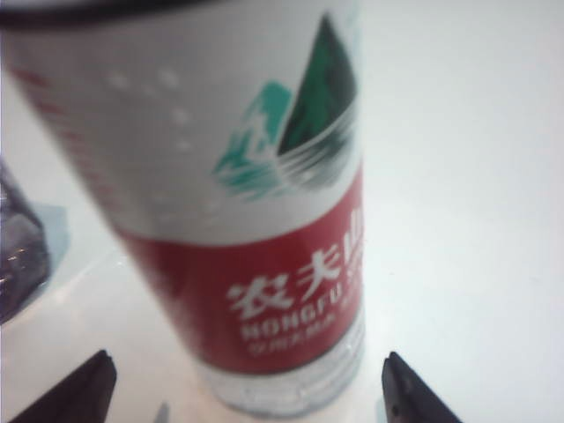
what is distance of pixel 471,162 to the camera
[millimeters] Pixel 471,162 lies at roughly 210 millimeters from the camera.
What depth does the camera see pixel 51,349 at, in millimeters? The distance between the lens and pixel 51,349 is 161 millimeters.
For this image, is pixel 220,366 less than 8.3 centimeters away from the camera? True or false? False.
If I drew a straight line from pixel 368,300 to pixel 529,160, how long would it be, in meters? Going straight from pixel 368,300 to pixel 529,160 covers 0.119 meters.
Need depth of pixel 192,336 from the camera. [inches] Pixel 192,336 lies at roughly 3.9 inches from the camera.
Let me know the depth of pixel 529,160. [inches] Looking through the camera, pixel 529,160 is about 8.1 inches away.
